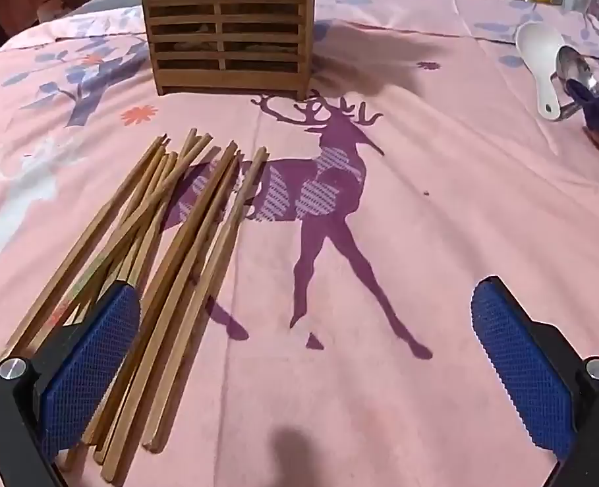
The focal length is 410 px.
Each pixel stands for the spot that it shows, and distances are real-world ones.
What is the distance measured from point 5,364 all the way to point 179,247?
0.153 m

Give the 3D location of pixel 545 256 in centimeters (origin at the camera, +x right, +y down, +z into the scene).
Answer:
(13.9, 1.3, 20.1)

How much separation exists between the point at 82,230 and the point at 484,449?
0.244m

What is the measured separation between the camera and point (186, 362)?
0.174 metres

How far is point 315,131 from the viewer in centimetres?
29.1

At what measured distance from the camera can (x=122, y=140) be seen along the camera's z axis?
29.6 cm

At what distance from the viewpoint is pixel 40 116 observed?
0.321m

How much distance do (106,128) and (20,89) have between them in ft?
0.620

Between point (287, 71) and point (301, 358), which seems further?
point (287, 71)

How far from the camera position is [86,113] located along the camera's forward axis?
324mm

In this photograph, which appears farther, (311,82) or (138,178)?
(311,82)

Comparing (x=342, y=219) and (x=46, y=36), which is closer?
(x=342, y=219)

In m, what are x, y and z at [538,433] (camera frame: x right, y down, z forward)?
(0.050, 0.043, 0.069)

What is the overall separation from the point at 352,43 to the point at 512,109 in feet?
0.633

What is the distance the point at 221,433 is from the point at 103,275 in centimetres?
11.0

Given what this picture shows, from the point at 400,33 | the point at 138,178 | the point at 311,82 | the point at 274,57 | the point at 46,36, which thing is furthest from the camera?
the point at 46,36

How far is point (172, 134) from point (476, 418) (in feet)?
0.913

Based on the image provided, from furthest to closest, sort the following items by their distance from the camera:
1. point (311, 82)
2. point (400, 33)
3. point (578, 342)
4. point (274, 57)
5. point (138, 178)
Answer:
point (400, 33), point (311, 82), point (274, 57), point (138, 178), point (578, 342)

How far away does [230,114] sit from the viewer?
0.311 meters

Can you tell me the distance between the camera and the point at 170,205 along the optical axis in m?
0.245

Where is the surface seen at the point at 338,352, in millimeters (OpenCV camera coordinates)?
(17, 49, 176)

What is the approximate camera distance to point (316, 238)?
222mm

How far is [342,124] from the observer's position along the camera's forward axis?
0.296m
